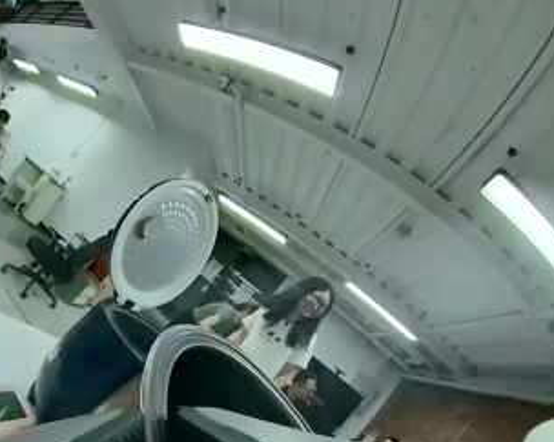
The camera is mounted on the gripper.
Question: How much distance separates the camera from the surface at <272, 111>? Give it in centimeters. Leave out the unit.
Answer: 254.6

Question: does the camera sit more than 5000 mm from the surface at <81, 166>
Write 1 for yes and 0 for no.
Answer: 0

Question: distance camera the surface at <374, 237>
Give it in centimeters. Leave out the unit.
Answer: 340.6

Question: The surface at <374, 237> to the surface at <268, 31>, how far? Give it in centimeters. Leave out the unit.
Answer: 236.9

